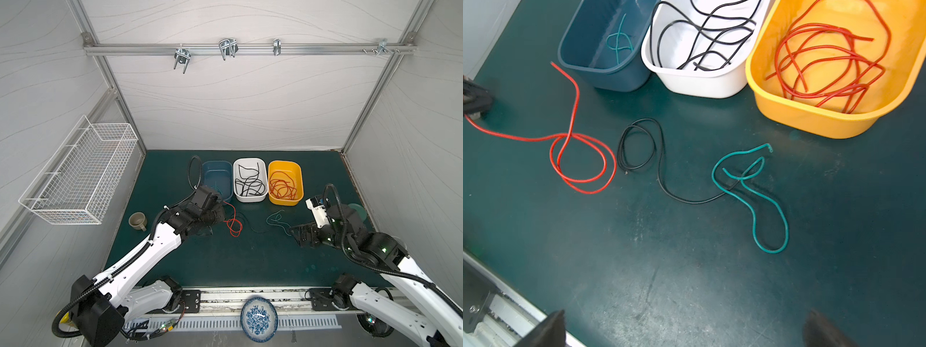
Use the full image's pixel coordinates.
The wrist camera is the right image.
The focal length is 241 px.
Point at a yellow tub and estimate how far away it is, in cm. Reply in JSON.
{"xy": [812, 121], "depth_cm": 27.1}
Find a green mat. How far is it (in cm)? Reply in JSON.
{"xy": [701, 277], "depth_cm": 29.6}
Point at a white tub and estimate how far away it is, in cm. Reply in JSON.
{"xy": [701, 84], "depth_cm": 32.6}
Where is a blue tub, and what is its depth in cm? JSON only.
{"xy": [604, 79], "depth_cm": 38.2}
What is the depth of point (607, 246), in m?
0.348
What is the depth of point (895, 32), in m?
0.306
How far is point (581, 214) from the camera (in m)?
0.379
